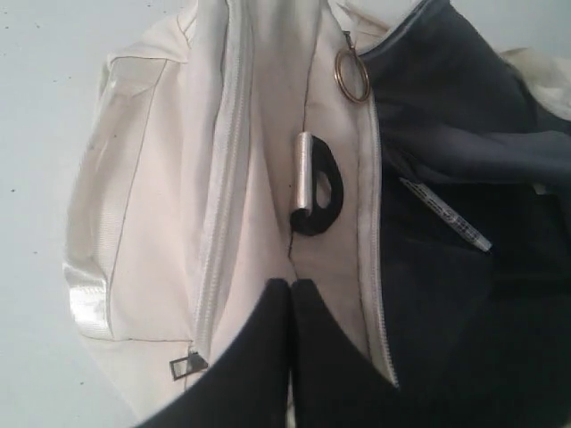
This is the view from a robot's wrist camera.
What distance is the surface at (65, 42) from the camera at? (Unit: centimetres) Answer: approximately 38.0 centimeters
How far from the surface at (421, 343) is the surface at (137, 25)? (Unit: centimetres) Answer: approximately 36.2 centimeters
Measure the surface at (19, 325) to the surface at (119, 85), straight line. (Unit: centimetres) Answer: approximately 17.5 centimeters
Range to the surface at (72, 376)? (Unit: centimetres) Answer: approximately 26.1 centimeters
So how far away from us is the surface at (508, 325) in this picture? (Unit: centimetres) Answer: approximately 35.1 centimeters
